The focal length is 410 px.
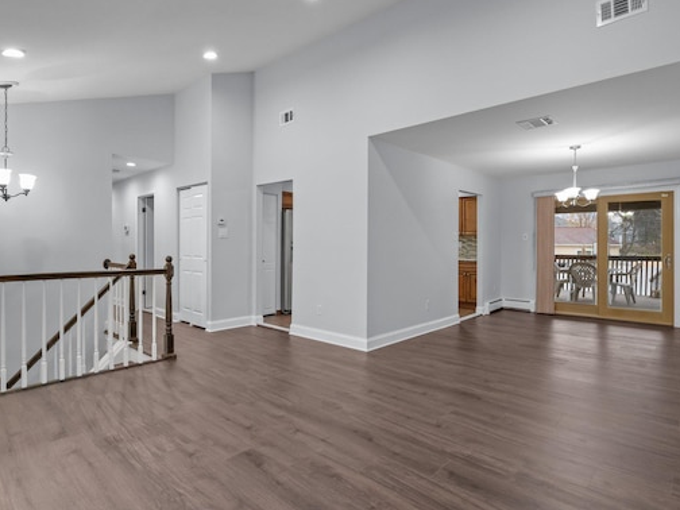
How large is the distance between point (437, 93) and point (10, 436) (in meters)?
4.39

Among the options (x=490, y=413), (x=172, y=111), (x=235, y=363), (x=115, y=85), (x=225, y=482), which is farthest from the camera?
(x=172, y=111)

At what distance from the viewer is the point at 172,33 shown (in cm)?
418

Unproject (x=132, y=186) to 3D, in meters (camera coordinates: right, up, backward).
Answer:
(-4.02, 1.32, -7.78)

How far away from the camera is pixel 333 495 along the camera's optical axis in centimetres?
205

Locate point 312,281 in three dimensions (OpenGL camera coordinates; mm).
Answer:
(-374, -343, -5441)

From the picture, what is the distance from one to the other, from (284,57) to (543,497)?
18.3ft

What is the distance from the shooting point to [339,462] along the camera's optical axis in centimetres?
236

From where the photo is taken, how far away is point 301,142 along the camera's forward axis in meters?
5.52

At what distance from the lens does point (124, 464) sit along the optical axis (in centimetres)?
225

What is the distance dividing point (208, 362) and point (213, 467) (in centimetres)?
213

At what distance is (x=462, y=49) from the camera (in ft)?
12.9

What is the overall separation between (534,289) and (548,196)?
1710 mm

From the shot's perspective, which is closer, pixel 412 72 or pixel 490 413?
pixel 490 413

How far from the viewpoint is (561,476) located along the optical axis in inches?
89.8

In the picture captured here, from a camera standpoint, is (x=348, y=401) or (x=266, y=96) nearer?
(x=348, y=401)

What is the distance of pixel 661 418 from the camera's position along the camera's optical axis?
3.06m

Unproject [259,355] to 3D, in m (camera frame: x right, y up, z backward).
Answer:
(-0.90, -1.12, -4.58)

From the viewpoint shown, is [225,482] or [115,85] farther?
[115,85]

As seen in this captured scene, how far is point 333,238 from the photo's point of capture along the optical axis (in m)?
5.17

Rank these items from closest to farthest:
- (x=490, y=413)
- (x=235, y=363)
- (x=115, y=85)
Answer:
(x=490, y=413)
(x=235, y=363)
(x=115, y=85)

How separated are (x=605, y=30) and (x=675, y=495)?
309 centimetres

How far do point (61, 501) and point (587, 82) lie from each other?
4.30 m
